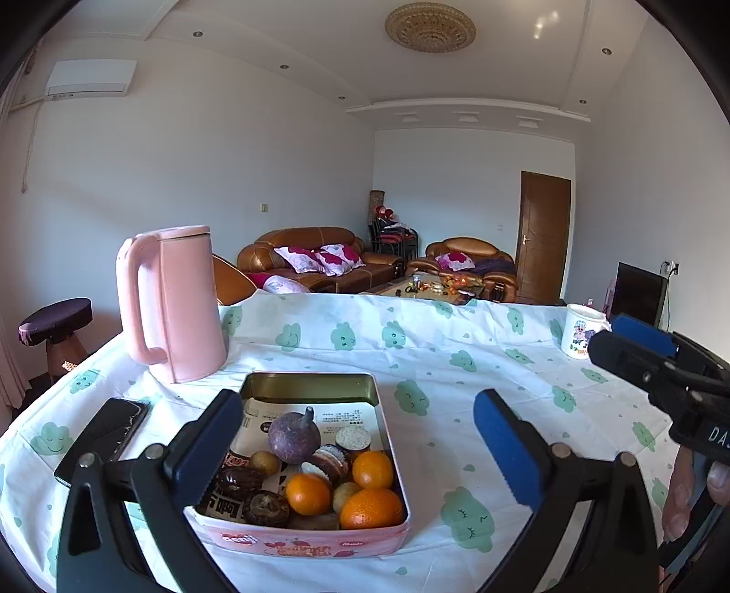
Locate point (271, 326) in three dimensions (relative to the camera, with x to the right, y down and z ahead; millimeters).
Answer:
(-155, 26, 488)

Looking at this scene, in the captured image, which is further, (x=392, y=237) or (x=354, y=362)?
(x=392, y=237)

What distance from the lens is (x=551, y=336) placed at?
0.52 m

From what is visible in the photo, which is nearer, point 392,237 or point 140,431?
point 140,431

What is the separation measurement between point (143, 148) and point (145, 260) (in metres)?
2.27

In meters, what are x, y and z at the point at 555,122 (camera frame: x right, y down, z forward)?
(2.806, -2.680, 2.491)

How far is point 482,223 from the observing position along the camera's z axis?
3.98 m

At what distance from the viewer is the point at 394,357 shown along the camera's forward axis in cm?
45.5

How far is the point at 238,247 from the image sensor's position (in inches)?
103.35

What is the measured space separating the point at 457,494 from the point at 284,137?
3525mm

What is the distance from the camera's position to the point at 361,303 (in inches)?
21.30

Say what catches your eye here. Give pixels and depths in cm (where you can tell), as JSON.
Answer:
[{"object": "phone", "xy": [103, 438]}, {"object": "pink kettle", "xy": [176, 301], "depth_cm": 31.6}, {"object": "purple round fruit", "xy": [294, 437], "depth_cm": 21.9}, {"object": "pink tin", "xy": [307, 541], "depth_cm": 13.1}]

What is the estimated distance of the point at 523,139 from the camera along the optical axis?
3277mm

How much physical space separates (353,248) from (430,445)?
142.32 inches

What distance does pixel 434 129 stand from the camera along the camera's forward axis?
12.887 ft

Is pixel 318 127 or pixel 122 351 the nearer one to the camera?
pixel 122 351

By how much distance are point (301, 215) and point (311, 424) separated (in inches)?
135.31

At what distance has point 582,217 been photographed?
9.563 feet
